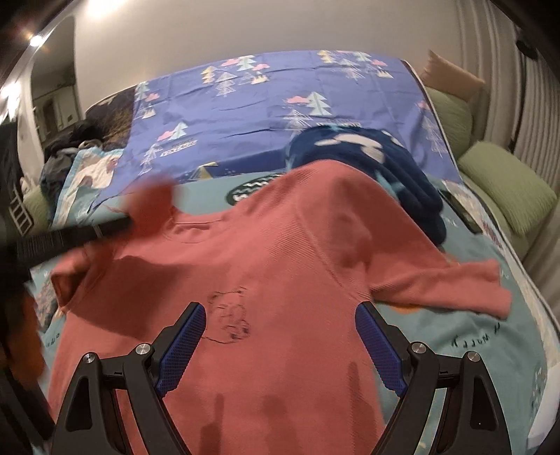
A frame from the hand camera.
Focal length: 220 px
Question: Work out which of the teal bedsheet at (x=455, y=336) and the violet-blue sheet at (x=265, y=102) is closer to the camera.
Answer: the teal bedsheet

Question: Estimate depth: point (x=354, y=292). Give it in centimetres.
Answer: 15.9cm

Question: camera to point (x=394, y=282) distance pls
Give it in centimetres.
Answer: 18.6cm

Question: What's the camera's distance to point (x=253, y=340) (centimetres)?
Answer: 16.0cm

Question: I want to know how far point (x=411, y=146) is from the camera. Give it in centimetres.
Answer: 64.6cm

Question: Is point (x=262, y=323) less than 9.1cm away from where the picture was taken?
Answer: no

